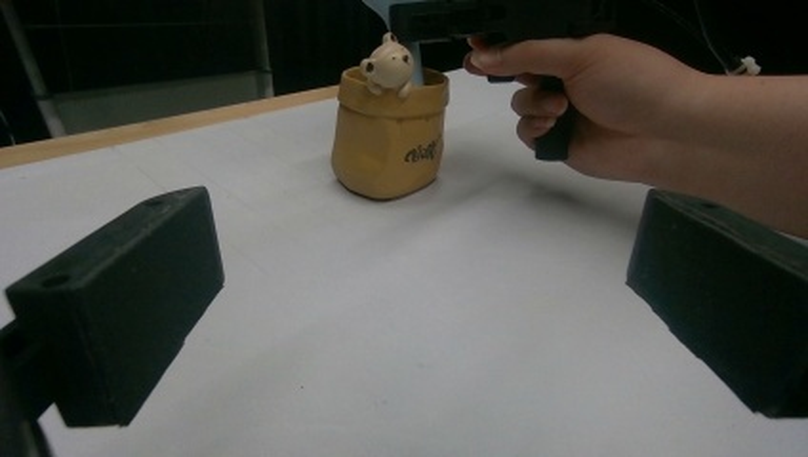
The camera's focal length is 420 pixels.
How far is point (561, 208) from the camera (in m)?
0.306
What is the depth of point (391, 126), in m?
0.265
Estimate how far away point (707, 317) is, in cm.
7.6
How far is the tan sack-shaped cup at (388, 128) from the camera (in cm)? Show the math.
True size ≈ 7.3 cm
Edge pixels: (383, 199), (392, 89)
Apparent size = √((392 − 383)² + (199 − 89)²) = 110 px
Depth = focal length × true size ÷ apparent size = 420 × 7.3 ÷ 110 = 27.9 cm
